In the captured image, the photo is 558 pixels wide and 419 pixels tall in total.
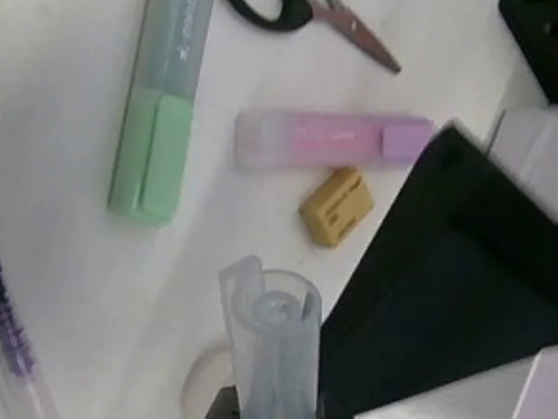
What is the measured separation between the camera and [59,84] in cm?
25.0

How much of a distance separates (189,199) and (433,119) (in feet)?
0.524

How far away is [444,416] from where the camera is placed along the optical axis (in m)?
0.366

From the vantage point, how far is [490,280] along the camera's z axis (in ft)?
0.543

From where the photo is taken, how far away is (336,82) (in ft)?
1.116

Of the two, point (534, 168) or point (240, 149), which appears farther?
point (534, 168)

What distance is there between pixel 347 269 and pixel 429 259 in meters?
0.199

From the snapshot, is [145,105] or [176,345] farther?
[176,345]

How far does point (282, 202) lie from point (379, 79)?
8.3 centimetres

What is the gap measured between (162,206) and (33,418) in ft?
0.279

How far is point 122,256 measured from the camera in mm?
271

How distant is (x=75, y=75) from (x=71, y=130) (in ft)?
0.059

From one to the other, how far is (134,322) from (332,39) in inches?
5.97

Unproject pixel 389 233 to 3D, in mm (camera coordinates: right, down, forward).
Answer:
(24, 5, 167)

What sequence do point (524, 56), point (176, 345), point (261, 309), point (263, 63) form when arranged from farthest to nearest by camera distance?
1. point (524, 56)
2. point (263, 63)
3. point (176, 345)
4. point (261, 309)

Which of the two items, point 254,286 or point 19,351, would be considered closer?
point 254,286

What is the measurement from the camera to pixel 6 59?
238mm

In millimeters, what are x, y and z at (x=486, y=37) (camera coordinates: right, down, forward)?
(113, -93, 420)

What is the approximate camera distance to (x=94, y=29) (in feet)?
0.845

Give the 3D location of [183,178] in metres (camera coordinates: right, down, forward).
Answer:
(-0.036, -0.011, 0.287)

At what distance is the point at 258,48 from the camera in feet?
1.010

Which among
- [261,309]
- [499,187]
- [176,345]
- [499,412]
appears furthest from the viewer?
[499,412]

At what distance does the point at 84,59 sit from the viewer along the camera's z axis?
0.256 m
